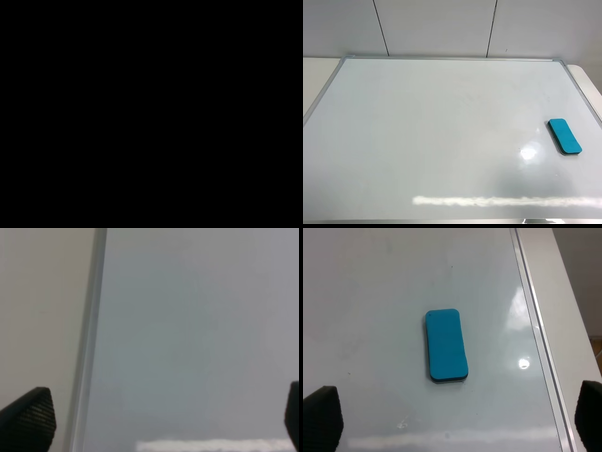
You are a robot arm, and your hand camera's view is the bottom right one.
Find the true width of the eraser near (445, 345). 0.055 m
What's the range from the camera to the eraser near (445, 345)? 0.429 m
